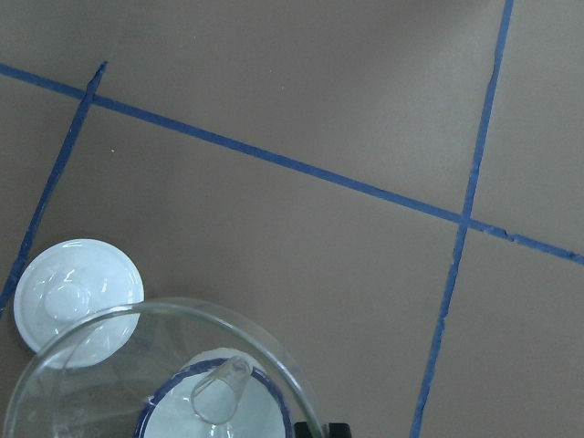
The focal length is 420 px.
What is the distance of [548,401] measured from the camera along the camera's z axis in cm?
43.0

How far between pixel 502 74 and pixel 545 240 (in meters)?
0.190

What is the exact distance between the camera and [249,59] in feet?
1.442

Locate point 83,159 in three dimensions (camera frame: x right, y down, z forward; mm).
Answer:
(-199, -59, 404)

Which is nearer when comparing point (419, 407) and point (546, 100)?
point (419, 407)

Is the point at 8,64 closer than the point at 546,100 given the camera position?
Yes

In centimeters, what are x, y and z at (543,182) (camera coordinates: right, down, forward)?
(27.5, -4.3, 46.4)

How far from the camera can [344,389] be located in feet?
1.328

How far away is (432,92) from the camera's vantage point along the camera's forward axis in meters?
0.461

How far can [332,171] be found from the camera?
0.434 m

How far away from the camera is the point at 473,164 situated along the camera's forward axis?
1.495 ft

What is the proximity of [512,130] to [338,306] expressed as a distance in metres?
0.274

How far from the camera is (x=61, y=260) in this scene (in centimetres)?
37.6

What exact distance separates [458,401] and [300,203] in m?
0.249

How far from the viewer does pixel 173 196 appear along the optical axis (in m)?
0.410

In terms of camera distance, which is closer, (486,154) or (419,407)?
(419,407)

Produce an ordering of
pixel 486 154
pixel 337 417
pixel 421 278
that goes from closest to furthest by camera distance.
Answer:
1. pixel 337 417
2. pixel 421 278
3. pixel 486 154

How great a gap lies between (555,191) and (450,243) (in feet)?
0.457

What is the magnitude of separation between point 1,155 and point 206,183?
190 mm

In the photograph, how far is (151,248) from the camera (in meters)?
0.400

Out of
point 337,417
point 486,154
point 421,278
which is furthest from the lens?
point 486,154

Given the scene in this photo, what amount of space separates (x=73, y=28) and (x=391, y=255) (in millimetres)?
390

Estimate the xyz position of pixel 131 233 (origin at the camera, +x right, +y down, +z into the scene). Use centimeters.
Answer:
(-15.1, 1.1, 40.0)
